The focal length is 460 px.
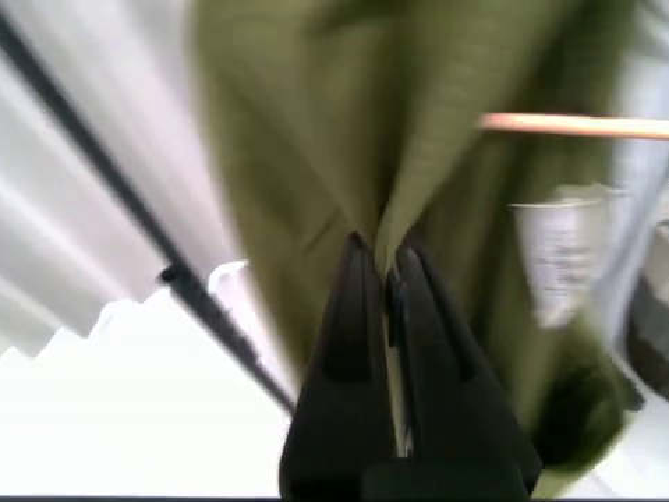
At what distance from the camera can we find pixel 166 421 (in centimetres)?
125.6

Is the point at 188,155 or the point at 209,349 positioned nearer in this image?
the point at 188,155

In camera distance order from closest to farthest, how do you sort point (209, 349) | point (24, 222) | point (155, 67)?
point (155, 67) → point (24, 222) → point (209, 349)

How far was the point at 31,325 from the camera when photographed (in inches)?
54.78

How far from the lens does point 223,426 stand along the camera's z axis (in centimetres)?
121.6

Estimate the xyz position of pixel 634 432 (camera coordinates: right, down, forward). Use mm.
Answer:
(670, 406, 989)

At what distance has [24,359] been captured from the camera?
1484 millimetres

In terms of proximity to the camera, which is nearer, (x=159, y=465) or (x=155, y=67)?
(x=155, y=67)

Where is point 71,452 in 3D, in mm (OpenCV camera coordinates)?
(-730, 561, 1257)

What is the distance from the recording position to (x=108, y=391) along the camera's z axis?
135.1 centimetres

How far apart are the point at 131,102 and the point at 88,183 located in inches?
9.51

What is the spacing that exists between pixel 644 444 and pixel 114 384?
1.394 meters

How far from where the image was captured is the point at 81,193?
1.131 metres

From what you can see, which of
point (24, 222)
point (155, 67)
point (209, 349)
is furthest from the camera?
point (209, 349)

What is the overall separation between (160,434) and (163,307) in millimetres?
417

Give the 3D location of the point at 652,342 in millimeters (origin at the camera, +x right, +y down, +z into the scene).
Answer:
(682, 196, 951)

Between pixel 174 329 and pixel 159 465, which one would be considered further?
pixel 174 329

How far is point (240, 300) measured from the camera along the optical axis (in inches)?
56.68

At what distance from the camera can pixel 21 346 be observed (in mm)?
1432

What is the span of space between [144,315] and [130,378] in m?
0.215

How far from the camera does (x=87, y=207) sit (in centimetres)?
116.7

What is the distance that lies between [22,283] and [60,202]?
1.014ft

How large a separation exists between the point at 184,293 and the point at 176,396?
84.6 centimetres
